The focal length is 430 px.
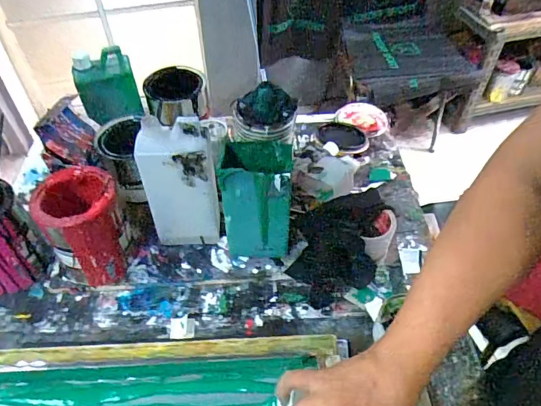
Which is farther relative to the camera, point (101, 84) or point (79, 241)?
point (101, 84)

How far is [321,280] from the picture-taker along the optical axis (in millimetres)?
664

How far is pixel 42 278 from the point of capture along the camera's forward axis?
64.9 cm

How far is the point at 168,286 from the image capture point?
653 millimetres

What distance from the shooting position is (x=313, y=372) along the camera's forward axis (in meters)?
0.44

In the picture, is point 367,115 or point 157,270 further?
point 367,115

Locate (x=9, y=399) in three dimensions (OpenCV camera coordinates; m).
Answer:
(-0.331, 0.249, 0.544)

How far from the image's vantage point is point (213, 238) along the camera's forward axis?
685 mm

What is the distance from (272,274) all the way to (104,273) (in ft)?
0.81

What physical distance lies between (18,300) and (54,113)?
0.942ft

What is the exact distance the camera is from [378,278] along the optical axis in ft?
2.21

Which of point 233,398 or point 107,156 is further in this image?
point 107,156

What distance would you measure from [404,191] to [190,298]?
0.43 metres

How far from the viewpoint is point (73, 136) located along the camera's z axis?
655 millimetres

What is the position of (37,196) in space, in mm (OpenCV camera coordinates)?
(-305, -8, 563)

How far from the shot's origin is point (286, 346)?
555mm

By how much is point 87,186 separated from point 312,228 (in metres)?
0.35

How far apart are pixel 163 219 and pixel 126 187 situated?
0.263 feet

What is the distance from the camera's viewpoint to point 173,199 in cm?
62.2

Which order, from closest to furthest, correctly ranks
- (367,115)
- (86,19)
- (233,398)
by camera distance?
1. (233,398)
2. (367,115)
3. (86,19)

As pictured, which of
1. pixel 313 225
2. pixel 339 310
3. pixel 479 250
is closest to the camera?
pixel 479 250

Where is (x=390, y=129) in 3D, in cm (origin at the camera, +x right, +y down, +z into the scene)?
(25.4, -15.5, 92.5)

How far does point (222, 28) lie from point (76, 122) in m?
0.85
